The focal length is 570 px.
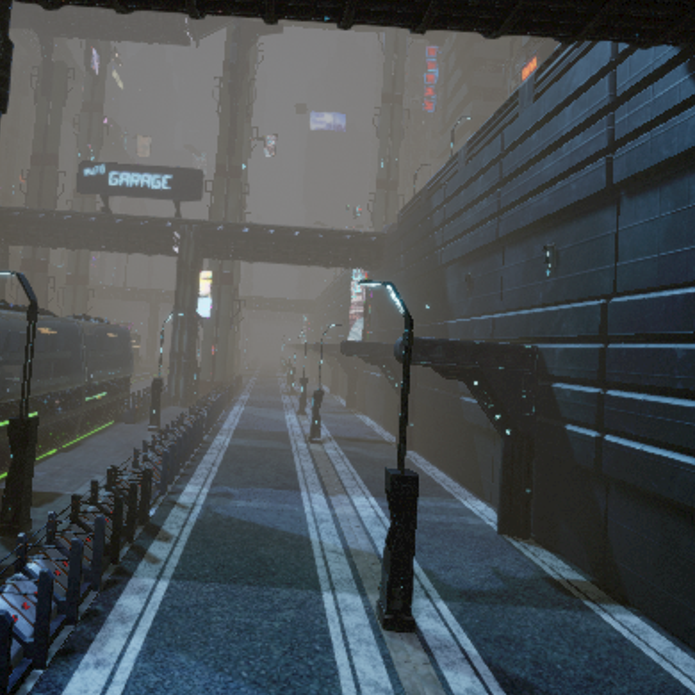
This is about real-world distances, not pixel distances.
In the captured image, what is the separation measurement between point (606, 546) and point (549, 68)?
12713 millimetres

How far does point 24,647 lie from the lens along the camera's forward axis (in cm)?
714

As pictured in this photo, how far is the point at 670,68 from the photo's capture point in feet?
37.2

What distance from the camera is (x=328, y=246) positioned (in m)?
37.6

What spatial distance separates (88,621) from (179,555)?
3111 millimetres

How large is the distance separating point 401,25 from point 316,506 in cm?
1219

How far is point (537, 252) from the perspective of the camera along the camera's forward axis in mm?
16563

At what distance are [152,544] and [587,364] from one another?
1025 cm

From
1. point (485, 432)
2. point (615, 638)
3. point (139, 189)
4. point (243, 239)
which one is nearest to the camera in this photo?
point (615, 638)

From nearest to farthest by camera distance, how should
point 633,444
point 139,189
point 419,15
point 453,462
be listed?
point 419,15
point 633,444
point 453,462
point 139,189

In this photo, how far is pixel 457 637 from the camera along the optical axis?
981cm

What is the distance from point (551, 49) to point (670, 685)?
3812cm

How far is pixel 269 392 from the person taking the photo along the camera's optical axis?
53.3 m

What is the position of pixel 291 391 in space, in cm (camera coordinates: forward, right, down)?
(5473, -565, 408)

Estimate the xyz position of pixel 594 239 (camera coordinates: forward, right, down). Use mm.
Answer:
(13790, 5494, -2502)

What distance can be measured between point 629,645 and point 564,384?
583 cm

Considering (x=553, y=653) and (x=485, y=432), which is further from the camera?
(x=485, y=432)

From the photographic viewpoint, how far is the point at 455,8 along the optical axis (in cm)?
936

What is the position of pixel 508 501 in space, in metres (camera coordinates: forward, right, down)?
(15.79, 4.03, 3.94)

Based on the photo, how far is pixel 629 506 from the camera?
12171mm

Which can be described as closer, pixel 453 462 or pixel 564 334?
pixel 564 334

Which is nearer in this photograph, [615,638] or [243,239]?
[615,638]

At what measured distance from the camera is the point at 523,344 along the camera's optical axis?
615 inches
